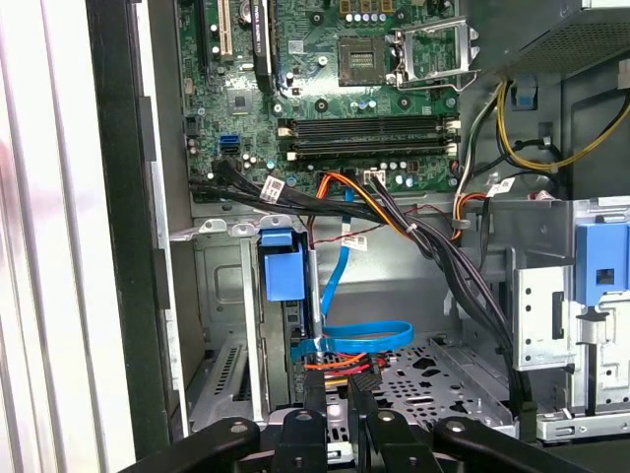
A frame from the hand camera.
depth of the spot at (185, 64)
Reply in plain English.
From the viewpoint of this photo, the spot at (185, 64) is 336 mm away.
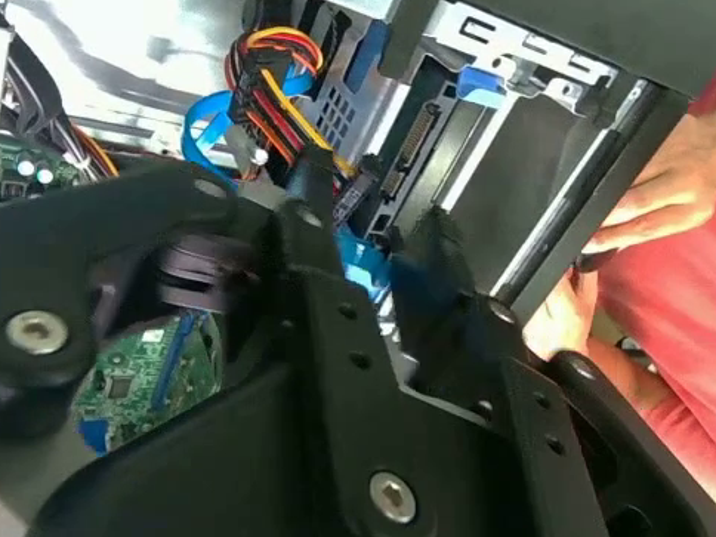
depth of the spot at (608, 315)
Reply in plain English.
From the viewpoint of this photo, the spot at (608, 315) is 799 mm away.
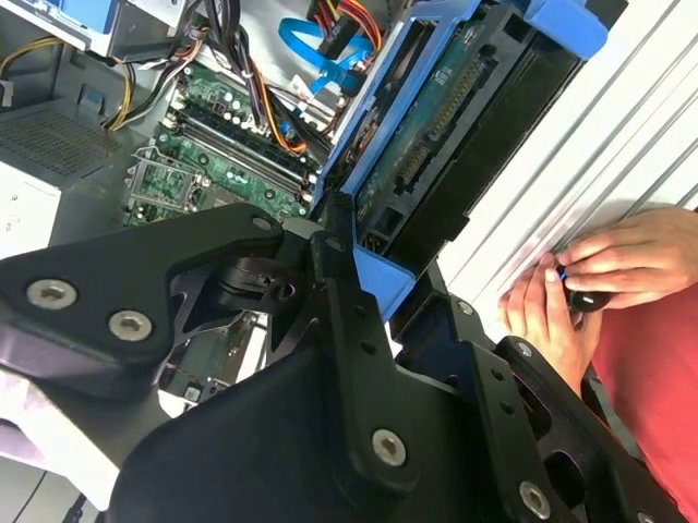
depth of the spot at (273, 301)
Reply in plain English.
From the viewpoint of this photo, the spot at (273, 301) is 110 mm away.
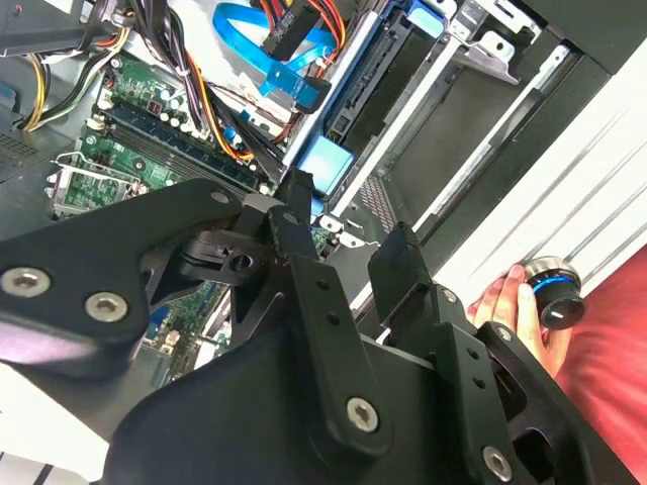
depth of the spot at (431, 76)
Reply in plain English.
From the viewpoint of this photo, the spot at (431, 76) is 195 mm away.
